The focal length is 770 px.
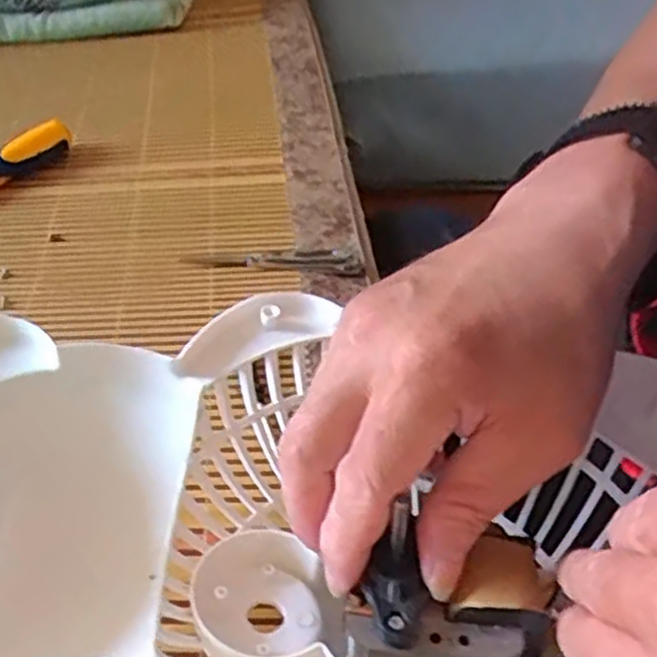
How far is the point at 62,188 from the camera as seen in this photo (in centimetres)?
57.6

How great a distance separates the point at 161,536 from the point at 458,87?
0.849m

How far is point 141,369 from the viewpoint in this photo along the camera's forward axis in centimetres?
31.7

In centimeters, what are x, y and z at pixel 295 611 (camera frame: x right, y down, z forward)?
(-1.4, 11.6, 31.0)

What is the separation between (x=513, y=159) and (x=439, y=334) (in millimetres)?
846

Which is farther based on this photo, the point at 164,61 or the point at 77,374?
the point at 164,61

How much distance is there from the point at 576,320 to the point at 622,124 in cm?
9.2

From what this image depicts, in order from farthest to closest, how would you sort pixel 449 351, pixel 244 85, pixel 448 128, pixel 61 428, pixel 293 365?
pixel 448 128
pixel 244 85
pixel 293 365
pixel 61 428
pixel 449 351

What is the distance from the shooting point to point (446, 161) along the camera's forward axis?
100.4 centimetres

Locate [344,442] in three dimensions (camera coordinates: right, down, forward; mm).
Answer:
(5, 41, 274)

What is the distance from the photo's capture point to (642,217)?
0.294 m

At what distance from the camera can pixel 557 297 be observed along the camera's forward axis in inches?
10.67

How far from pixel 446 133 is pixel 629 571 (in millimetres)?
852

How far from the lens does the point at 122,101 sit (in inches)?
32.24

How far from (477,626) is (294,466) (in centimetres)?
8.6

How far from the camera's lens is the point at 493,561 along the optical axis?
294 mm

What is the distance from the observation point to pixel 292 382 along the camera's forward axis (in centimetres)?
34.5

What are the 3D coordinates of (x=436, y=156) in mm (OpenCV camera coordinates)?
(128, -210, 996)

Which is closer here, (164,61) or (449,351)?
(449,351)

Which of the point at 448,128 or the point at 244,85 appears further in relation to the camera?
the point at 448,128

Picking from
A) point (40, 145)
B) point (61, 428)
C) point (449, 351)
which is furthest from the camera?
point (40, 145)

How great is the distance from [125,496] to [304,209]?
297 millimetres

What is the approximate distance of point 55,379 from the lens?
30.8 centimetres
